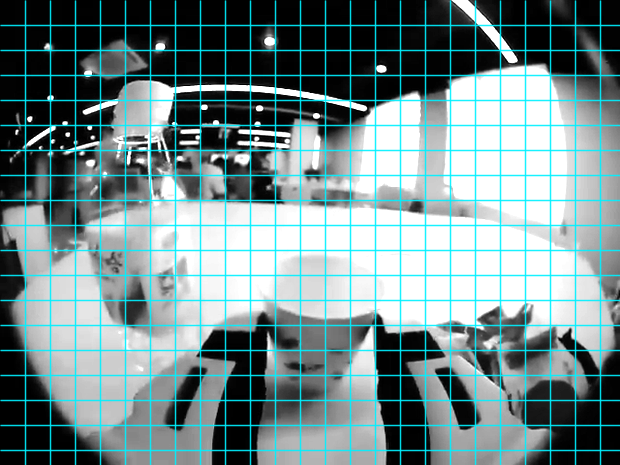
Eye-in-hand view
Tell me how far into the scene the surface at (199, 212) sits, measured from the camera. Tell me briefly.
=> Maybe 606 millimeters.
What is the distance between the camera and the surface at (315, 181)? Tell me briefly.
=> It's roughly 3546 millimeters from the lens.
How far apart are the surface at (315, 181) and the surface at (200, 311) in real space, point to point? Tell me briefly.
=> roughly 3493 millimeters
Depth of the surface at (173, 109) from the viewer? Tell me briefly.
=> That's 3639 millimeters.
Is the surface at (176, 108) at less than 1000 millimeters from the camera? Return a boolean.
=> false
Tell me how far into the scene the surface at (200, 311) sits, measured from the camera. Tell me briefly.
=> 167 millimeters, roughly.
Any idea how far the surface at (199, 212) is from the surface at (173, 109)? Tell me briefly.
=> Looks like 5366 millimeters.
